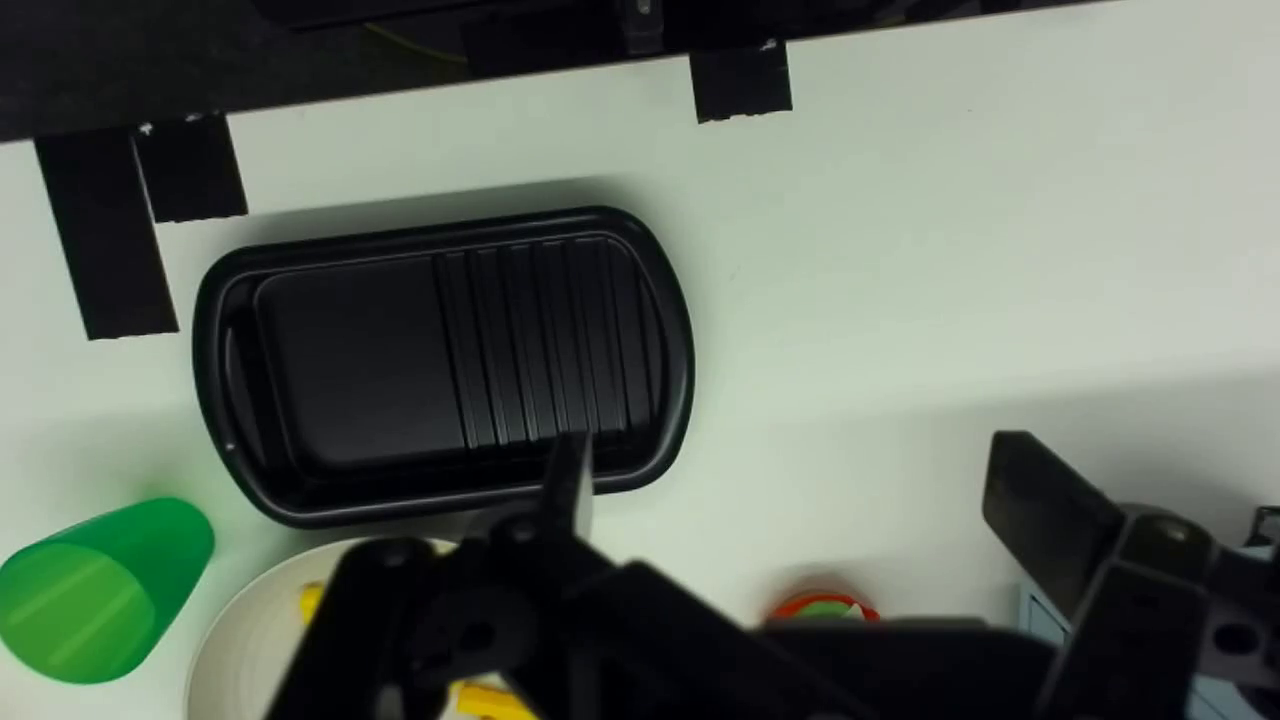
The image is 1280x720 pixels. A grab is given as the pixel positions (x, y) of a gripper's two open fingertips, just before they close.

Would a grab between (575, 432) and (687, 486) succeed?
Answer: Yes

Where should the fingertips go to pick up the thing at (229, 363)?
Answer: [[445, 438], [477, 523]]

